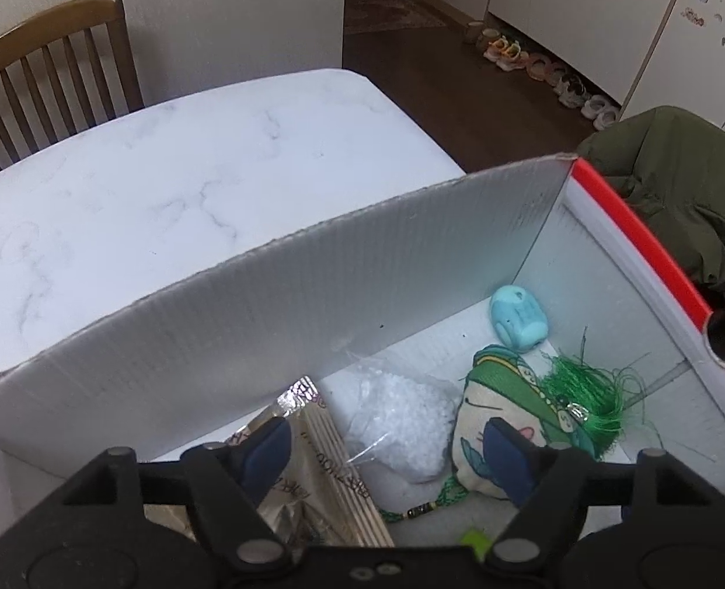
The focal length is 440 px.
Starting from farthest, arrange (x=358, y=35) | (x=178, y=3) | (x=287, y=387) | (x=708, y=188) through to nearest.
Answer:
(x=358, y=35) → (x=178, y=3) → (x=708, y=188) → (x=287, y=387)

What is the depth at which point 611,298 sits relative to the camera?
0.179 metres

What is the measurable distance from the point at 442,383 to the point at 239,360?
0.315ft

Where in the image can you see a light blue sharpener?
(519,316)

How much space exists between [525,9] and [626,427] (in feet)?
7.216

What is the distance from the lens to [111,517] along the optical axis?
5.9 centimetres

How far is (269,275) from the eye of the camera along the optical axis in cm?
14.1

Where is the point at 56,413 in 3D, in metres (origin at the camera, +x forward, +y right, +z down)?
(0.125, -0.112, 0.040)

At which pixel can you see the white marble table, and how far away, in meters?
[137, 190], 0.294 meters

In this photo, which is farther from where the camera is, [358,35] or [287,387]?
[358,35]

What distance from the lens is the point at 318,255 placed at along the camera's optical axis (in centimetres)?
14.6

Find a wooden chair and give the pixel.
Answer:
(57,18)

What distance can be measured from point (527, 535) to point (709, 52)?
173.9cm

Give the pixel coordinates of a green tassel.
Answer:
[511,411]

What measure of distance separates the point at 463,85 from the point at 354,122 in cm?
167.8

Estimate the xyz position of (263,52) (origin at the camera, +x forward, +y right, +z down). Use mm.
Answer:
(991, -265, -631)

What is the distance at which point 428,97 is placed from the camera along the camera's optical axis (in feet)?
5.478

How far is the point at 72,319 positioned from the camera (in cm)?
23.3

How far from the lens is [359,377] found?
21.9cm

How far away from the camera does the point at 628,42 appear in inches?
50.48

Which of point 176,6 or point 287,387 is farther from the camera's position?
point 176,6
